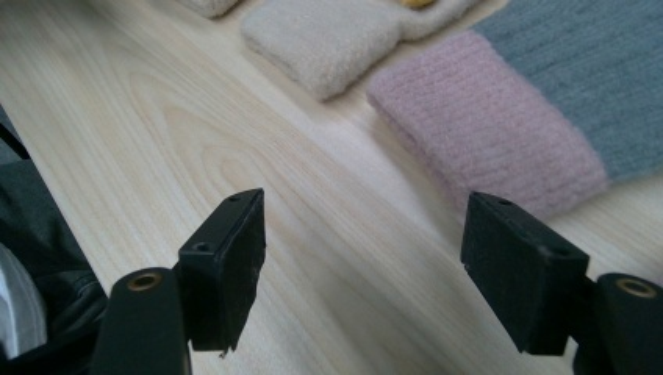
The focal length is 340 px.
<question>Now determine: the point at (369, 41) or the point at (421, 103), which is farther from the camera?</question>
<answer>The point at (369, 41) is the farther one.</answer>
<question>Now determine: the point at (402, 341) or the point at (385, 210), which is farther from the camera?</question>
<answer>The point at (385, 210) is the farther one.</answer>
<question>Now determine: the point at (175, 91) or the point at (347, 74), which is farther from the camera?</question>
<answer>The point at (175, 91) is the farther one.</answer>
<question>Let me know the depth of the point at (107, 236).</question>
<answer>The camera is 15.0 cm from the point at (107, 236).</answer>
